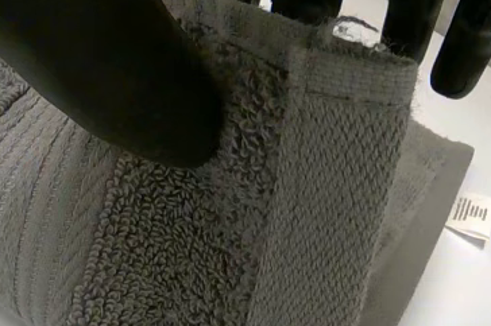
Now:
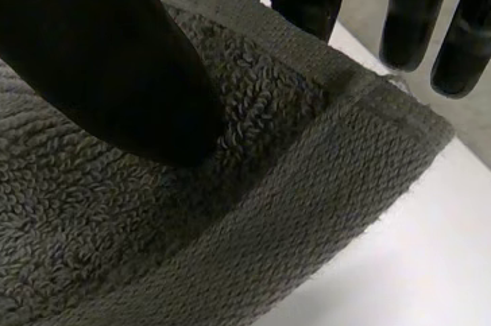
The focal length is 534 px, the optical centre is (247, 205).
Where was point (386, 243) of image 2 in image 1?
[423, 121]
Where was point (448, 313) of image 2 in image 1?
[480, 163]
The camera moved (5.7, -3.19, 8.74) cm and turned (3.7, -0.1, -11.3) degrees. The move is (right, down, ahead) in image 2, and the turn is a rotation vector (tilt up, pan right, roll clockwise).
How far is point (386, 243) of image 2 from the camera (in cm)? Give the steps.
In image 1: (423, 121)
Lens distortion: small
Without the rotation = (423, 121) rotated by (-3.7, 0.1, 11.3) degrees = (433, 192)
Shift in y = 192 - 243 = -51 px
Pixels from centre = 192 - 205 = -13 px
Depth = (focal length * move down - pixels from centre * move ahead) / shift = (534 * (-3.19) - (-13) * 8.74) / (-51) = (-1703.46 - (-113.62)) / (-51) = -1589.84 / (-51) = 31.2 cm
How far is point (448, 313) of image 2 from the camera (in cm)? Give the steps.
In image 1: (480, 163)
Lens distortion: small
Without the rotation = (480, 163) rotated by (-3.7, 0.1, 11.3) degrees = (481, 244)
Shift in y = 244 - 313 = -69 px
Pixels from centre = 244 - 205 = 39 px
Depth = (focal length * move down - pixels from centre * move ahead) / shift = (534 * (-3.19) - 39 * 8.74) / (-69) = (-1703.46 - 340.86) / (-69) = -2044.32 / (-69) = 29.6 cm
